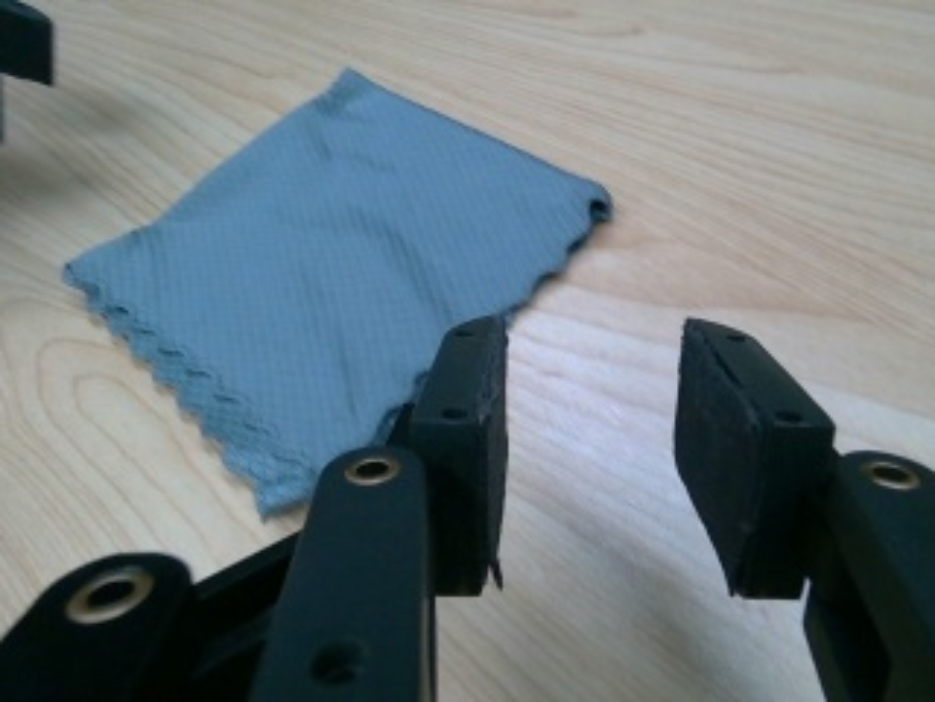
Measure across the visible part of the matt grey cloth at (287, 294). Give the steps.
True size ~ 12.1 cm
Edge pixels: (175, 391), (478, 133)
Size in the image = sqrt((478 - 175)**2 + (391 - 133)**2) = 398 px
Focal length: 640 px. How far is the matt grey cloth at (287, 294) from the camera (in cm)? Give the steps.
Distance from the camera = focal length * true size / size in the image = 640 * 12.1 / 398 = 19.5 cm
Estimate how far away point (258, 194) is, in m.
0.21
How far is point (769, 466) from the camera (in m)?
0.07
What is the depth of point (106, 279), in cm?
18.9
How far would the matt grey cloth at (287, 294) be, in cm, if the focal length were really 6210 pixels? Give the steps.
Distance from the camera = focal length * true size / size in the image = 6210 * 12.1 / 398 = 188.8 cm
